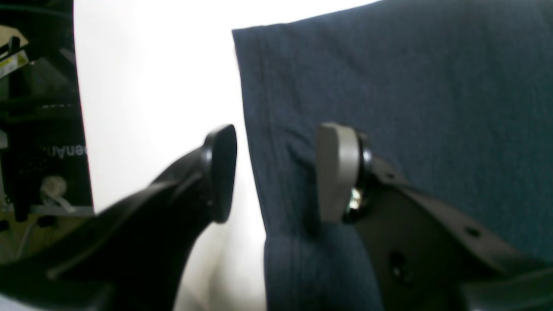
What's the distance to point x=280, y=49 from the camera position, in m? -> 0.155 meters.
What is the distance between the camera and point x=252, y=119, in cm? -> 16.3 centimeters.
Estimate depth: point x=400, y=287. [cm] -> 7.2 centimeters.
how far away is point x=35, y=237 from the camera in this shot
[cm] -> 114.3 centimeters.
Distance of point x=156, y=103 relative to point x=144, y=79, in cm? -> 2.2 centimeters.
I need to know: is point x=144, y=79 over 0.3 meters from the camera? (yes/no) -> No.
